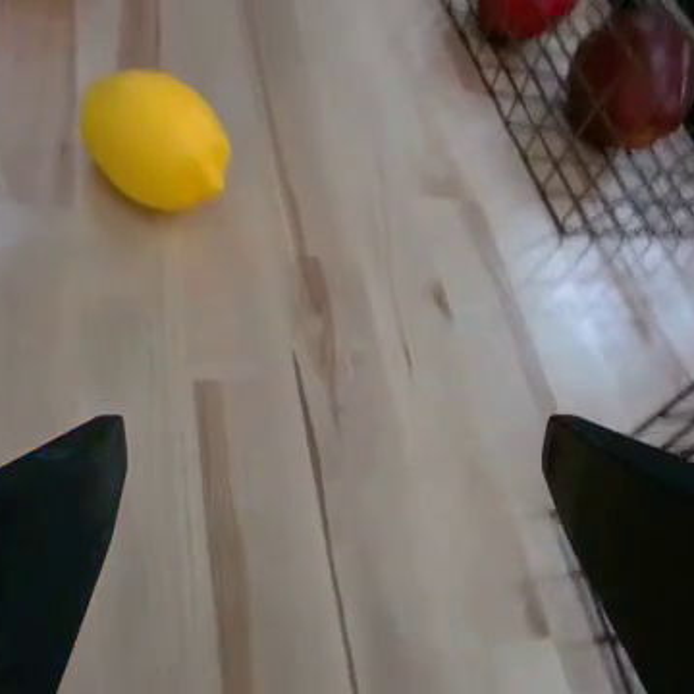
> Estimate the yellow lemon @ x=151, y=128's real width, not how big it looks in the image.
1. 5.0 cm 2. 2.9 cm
1. 5.0 cm
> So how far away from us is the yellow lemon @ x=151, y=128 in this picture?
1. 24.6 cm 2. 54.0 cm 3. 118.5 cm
1. 24.6 cm
